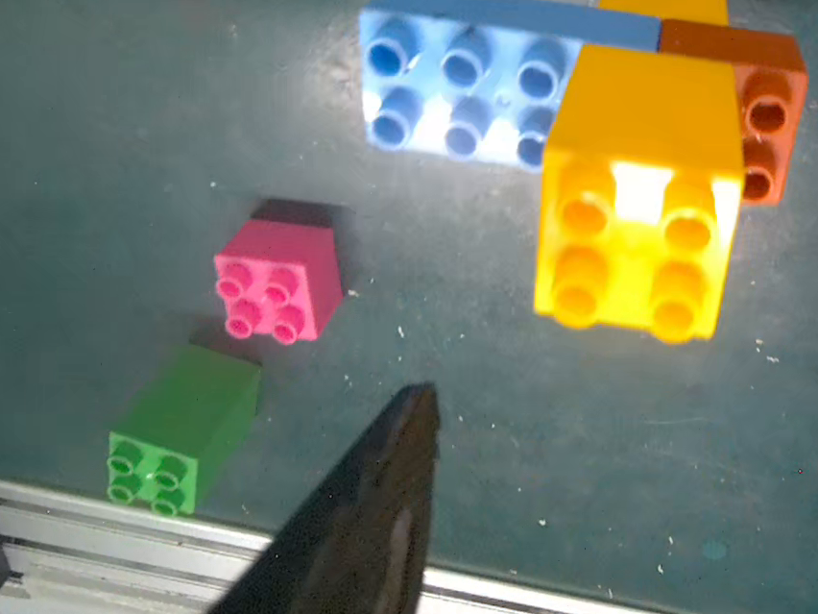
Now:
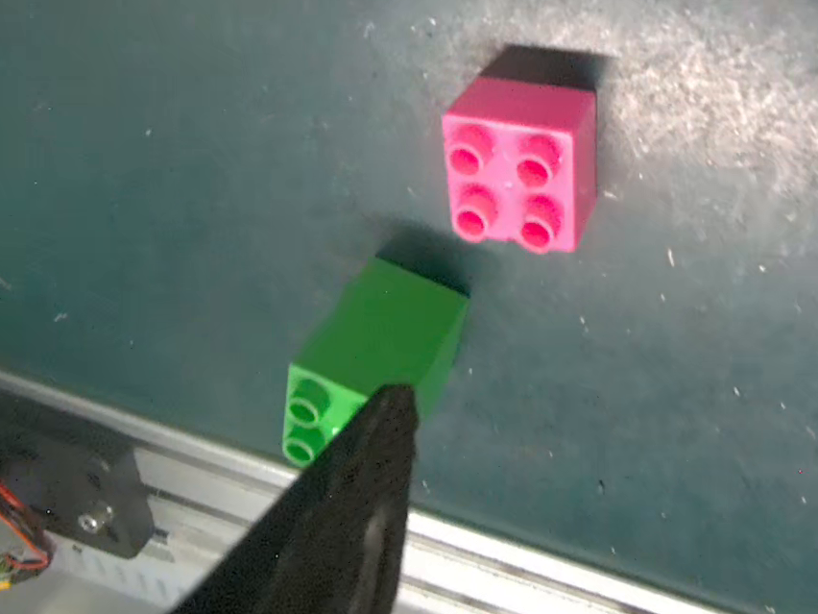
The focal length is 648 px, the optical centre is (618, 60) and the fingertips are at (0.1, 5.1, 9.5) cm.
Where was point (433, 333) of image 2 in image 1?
[232, 395]
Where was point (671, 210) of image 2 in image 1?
[396, 300]
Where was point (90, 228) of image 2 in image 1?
out of view
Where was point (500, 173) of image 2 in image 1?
[257, 293]
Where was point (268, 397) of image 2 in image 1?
[99, 455]
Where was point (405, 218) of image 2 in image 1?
[207, 314]
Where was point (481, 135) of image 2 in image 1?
[242, 268]
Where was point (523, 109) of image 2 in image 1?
[276, 247]
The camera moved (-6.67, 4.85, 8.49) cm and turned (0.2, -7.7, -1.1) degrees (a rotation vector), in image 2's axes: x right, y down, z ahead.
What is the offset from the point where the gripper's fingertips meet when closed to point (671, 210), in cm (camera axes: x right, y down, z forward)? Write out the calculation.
In image 1: (396, 300)
Lens distortion: small
With the camera's turn undone = (396, 300) rotated by (-0.2, 7.7, 1.1) degrees = (485, 291)
Disparity in x = 485 - 671 = -186 px
Pixels from centre = 485 - 618 = -133 px
Depth = (focal length * move right - pixels from centre * move ahead) / disparity = (648 * (-6.67) - (-133) * 8.49) / (-186) = (-4322.16 - (-1129.17)) / (-186) = -3192.99 / (-186) = 17.2 cm
Right of the camera ≈ 1.4 cm
Down from the camera ≈ 3.7 cm
From the fingertips = (right, down, depth) - fingertips = (1.4, 3.7, 17.2) - (0.1, 5.1, 9.5) = (1.3, -1.4, 7.7) cm
Between the fingers? no
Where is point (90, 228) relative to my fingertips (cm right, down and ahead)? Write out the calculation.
In image 1: out of view, so can't triangulate
Depth by eye ≈ 22.5 cm
Right of the camera ≈ -18.4 cm
Down from the camera ≈ 5.5 cm
From the fingertips = (right, down, depth) - fingertips = (-18.4, 5.5, 22.5) - (0.1, 5.1, 9.5) = (-18.5, 0.4, 13.0) cm
Between the fingers? no
